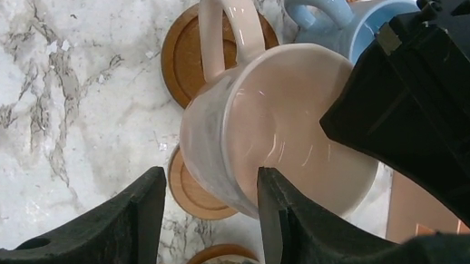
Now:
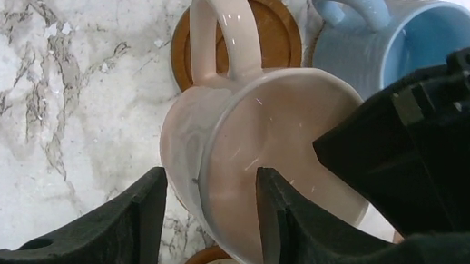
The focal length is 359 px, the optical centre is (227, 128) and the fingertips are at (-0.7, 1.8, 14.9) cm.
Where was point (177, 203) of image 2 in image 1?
[175, 205]
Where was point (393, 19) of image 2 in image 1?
[355, 16]
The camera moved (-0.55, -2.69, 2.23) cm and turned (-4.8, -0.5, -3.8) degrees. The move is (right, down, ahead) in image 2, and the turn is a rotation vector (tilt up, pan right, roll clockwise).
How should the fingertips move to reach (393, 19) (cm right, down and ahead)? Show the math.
In image 1: (355, 16)
Lens distortion: small
With the camera's turn undone = (355, 16) rotated by (4.8, 0.5, 3.8) degrees = (371, -9)
Parallax in y = -9 − 19 = -28 px
Pixels from centre = -9 − 128 = -137 px
Depth = (focal length × move down − pixels from centre × move ahead) / parallax = (359 × (-2.69) − (-137) × 2.23) / (-28) = (-965.71 − (-305.51)) / (-28) = -660.2 / (-28) = 23.6 cm
Right of the camera ≈ 11.0 cm
Down from the camera ≈ -7.3 cm
Offset = (right, down, depth) − fingertips = (11.0, -7.3, 23.6) − (-0.7, 1.8, 14.9) = (11.7, -9.1, 8.7) cm
Would closing now pinch that exact spot? no
